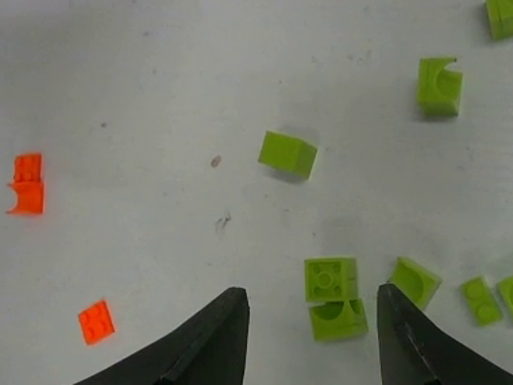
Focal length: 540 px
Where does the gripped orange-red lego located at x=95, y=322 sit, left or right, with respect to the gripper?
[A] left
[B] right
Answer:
[A] left
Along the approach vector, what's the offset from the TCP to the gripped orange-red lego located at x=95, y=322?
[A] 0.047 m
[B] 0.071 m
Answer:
[A] 0.047 m
